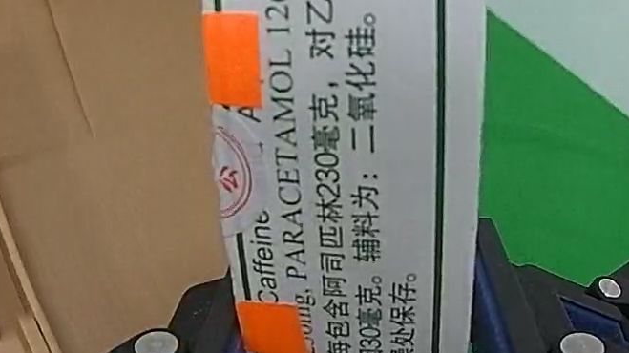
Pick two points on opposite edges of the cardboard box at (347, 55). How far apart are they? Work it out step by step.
Real span ~ 3.7 cm
Opposite edges: (208, 61), (482, 50)
Apparent span = sqrt((482 - 208)**2 + (61 - 50)**2) = 274 px
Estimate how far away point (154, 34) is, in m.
0.464
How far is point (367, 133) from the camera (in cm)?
8.0
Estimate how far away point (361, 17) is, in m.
0.076
